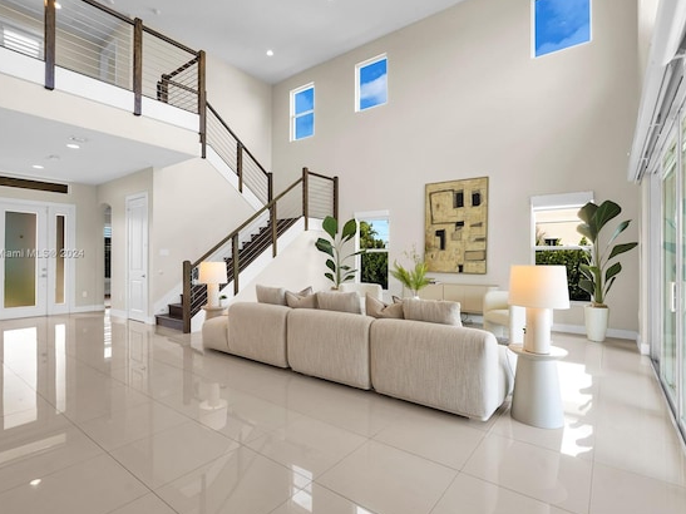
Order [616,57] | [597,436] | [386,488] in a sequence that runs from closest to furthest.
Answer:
[386,488]
[597,436]
[616,57]

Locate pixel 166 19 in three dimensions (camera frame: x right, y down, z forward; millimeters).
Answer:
(-3556, -4770, 7498)

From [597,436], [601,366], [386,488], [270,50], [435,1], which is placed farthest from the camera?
[270,50]

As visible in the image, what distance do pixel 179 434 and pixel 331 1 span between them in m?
7.60

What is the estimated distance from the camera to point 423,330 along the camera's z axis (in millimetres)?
3137

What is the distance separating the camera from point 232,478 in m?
2.12

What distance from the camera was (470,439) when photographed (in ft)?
8.71

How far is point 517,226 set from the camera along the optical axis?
6749mm

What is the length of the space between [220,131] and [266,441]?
7.96 m

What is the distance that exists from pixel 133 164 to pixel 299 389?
5.47m

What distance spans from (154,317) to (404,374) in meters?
5.42

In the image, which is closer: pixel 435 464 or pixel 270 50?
pixel 435 464

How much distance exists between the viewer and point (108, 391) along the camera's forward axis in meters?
3.40

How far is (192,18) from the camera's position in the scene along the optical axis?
24.5 ft

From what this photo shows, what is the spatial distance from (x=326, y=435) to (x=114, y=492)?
4.24 ft

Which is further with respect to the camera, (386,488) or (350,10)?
(350,10)

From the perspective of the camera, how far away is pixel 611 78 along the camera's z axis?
5.96m

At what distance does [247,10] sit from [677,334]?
26.8 feet

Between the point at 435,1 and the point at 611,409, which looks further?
the point at 435,1

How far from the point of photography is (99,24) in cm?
767

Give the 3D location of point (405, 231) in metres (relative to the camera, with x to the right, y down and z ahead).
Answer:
(1.28, -0.53, 7.97)

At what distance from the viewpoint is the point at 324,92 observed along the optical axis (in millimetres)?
9352

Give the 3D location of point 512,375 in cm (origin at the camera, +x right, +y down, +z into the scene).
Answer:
(145, 102, 338)
